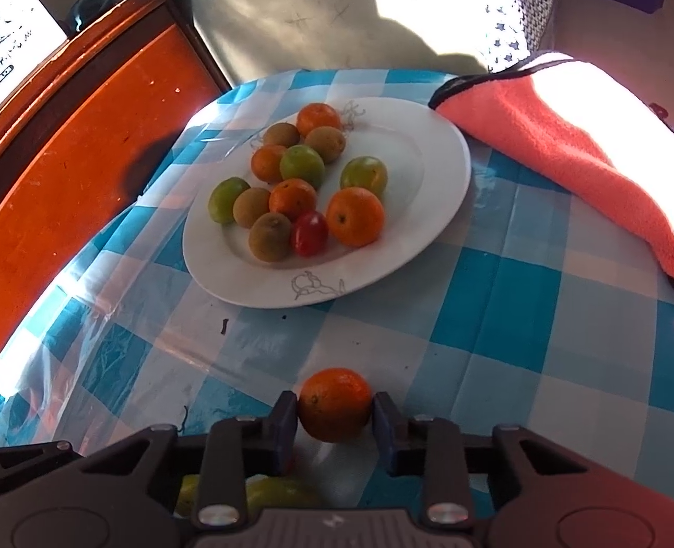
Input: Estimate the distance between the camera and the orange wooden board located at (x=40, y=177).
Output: About 28.0 cm.
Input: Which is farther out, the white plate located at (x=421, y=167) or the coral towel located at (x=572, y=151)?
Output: The white plate.
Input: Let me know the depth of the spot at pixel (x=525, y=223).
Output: About 19.8 cm.
